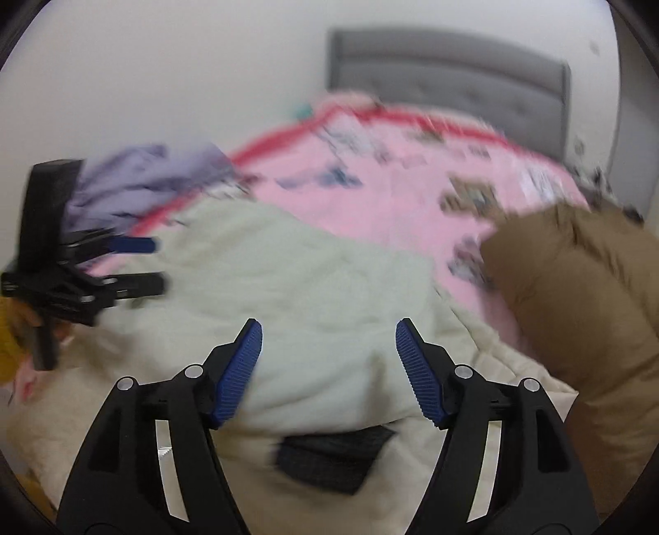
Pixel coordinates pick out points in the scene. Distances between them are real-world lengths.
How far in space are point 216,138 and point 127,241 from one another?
904 mm

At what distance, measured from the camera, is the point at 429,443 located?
136 mm

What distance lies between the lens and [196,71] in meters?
0.677

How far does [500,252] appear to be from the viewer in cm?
27.0

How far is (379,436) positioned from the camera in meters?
0.143

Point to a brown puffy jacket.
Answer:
[585, 288]

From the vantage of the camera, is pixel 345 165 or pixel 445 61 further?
pixel 445 61

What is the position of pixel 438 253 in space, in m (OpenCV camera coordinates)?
(0.168, -0.012, 0.362)

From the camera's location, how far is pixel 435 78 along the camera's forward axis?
1104 mm

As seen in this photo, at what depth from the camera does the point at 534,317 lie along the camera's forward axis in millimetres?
196

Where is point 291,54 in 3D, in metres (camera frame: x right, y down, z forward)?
(-0.202, -1.153, 1.051)

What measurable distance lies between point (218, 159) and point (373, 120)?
774mm

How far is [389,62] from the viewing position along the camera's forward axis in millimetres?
1183

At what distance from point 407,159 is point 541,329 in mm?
605

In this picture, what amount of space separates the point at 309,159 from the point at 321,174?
0.135 meters

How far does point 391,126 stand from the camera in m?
1.006

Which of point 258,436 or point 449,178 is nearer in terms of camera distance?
point 258,436

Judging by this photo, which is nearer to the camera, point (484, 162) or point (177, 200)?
point (177, 200)
